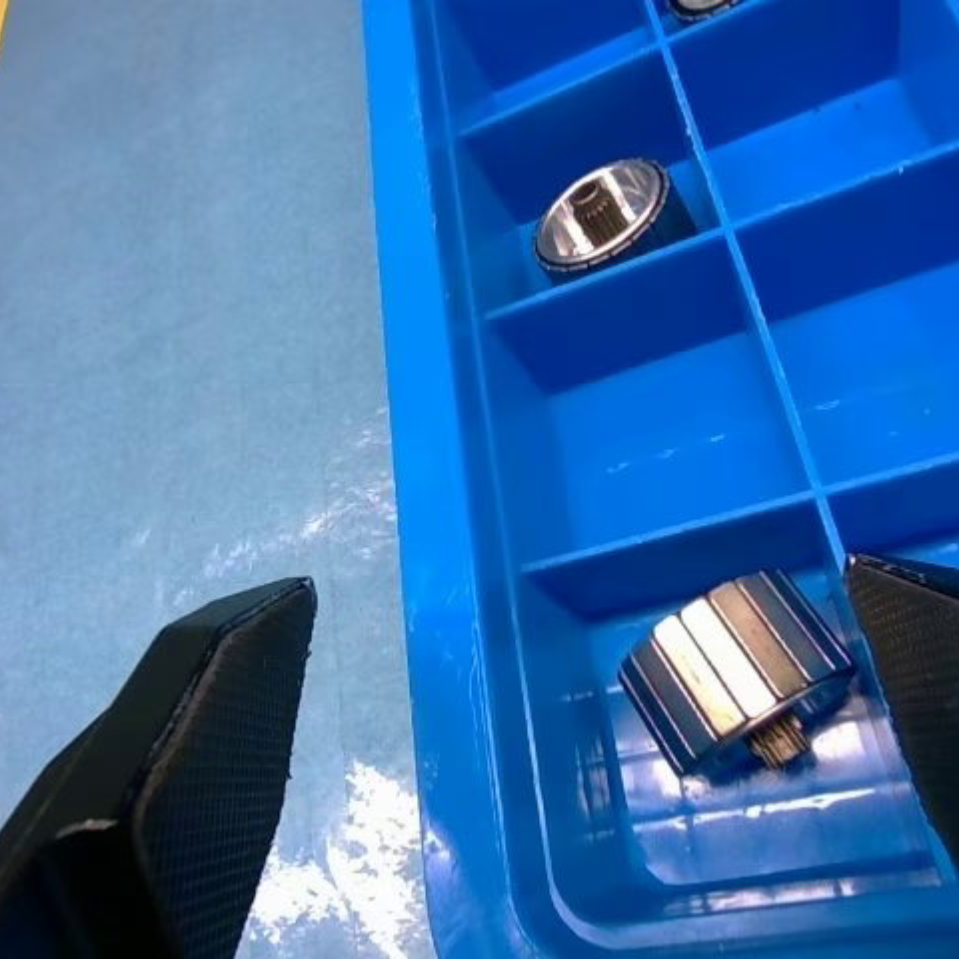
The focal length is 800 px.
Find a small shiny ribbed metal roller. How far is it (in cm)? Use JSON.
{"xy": [740, 668], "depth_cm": 12.3}
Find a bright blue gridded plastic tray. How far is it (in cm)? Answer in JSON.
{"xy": [884, 358], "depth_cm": 15.9}
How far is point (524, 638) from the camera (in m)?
0.129
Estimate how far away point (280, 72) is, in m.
0.281
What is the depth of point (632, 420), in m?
0.174
